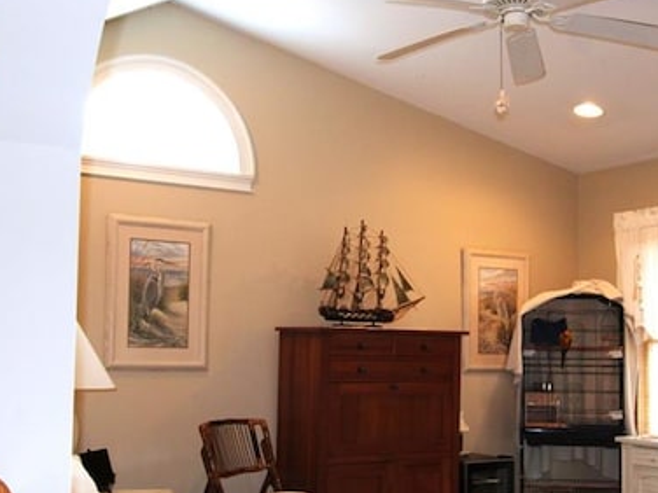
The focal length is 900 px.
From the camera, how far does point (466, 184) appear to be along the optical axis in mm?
6176

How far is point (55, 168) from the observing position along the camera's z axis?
1892mm

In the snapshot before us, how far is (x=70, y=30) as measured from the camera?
5.89 ft

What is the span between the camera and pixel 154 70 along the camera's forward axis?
5154mm

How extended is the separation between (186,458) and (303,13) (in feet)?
8.24

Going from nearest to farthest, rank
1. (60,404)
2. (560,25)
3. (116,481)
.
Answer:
(60,404)
(560,25)
(116,481)

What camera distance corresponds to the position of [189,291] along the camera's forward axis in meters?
5.07

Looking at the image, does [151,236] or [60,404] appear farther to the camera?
[151,236]

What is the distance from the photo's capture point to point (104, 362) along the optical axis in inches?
189

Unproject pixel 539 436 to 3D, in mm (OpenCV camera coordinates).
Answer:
(1365, 1228, 5723)

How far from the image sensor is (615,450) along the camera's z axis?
5925 millimetres

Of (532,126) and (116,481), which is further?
(532,126)

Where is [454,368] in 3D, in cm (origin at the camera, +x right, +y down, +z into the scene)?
(76, 74, 539)

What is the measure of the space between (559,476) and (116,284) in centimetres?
331

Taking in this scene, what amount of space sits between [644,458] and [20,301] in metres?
4.41

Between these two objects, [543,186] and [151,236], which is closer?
[151,236]

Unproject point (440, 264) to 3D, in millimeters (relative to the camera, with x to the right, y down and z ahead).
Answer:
(743, 123, 5985)

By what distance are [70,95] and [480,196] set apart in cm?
466

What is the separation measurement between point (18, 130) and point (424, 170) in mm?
4373

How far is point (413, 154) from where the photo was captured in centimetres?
598

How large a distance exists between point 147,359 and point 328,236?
136 centimetres

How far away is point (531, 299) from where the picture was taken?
20.3ft

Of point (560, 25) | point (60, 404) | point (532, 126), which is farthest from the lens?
point (532, 126)
